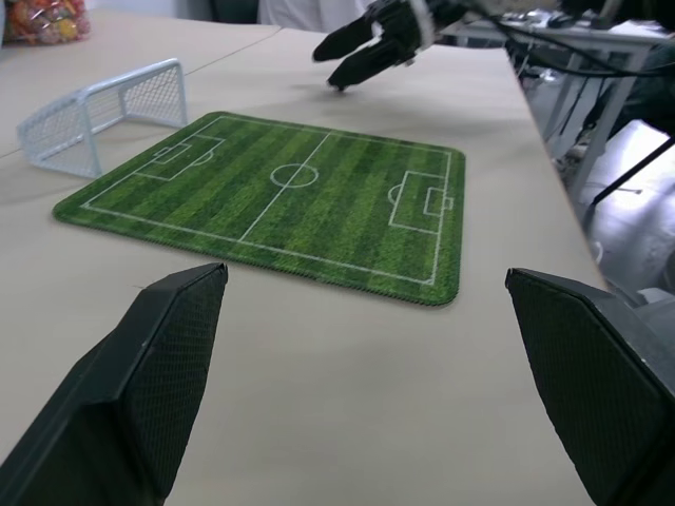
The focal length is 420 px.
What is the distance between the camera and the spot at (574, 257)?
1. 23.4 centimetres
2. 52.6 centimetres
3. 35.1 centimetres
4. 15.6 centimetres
1. 23.4 centimetres
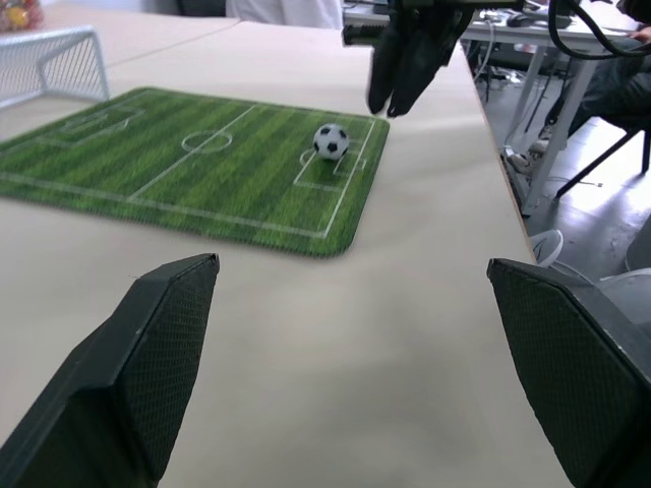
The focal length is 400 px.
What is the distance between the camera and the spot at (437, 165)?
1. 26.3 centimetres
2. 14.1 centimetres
1. 26.3 centimetres
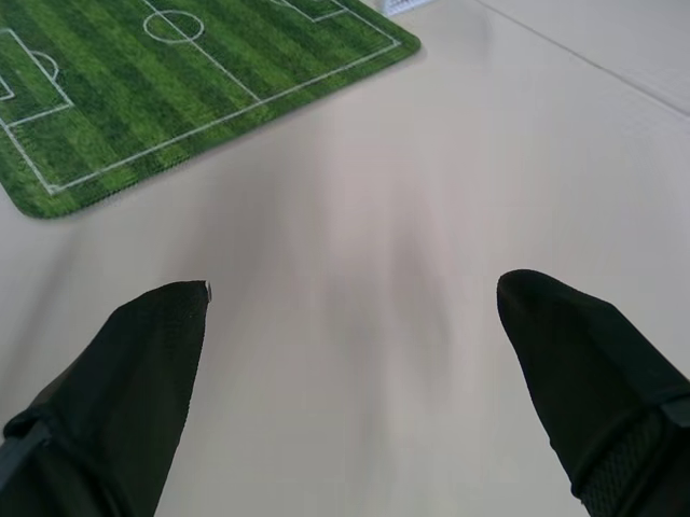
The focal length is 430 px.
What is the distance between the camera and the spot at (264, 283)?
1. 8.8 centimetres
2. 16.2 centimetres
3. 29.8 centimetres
2. 16.2 centimetres
